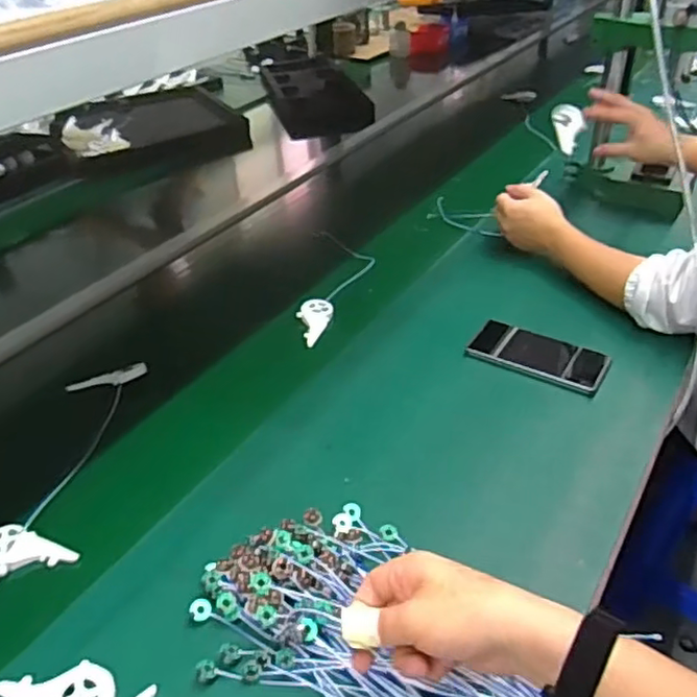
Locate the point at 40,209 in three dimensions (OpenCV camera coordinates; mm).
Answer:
(-654, -295, 1387)

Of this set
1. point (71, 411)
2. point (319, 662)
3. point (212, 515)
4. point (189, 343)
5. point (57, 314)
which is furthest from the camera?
point (189, 343)

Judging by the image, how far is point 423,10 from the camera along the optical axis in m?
2.354

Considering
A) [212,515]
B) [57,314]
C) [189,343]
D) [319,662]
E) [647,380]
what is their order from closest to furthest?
[319,662]
[212,515]
[647,380]
[57,314]
[189,343]

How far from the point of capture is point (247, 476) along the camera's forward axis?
670 mm

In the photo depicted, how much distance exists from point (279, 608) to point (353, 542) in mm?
97

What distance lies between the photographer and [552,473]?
2.284 ft

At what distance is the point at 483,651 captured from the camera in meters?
0.398

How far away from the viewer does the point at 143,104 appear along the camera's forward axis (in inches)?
65.22

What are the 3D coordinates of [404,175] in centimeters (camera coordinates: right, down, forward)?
(17.2, -53.3, 202.0)

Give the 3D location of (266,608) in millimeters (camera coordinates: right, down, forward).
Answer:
(-69, 218, 548)

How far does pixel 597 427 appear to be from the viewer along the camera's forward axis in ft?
2.409

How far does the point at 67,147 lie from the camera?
4.765 ft

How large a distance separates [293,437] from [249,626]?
21.8 cm

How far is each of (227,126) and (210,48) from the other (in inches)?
24.23

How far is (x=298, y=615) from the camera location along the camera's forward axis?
1.767 feet

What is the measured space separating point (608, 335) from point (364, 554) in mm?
459

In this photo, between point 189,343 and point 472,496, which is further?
point 189,343

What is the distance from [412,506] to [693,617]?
91.0 centimetres

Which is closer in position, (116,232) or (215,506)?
(215,506)

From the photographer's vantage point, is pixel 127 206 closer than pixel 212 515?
No

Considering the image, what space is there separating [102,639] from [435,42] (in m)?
2.102

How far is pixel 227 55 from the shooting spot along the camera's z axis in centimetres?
205.0
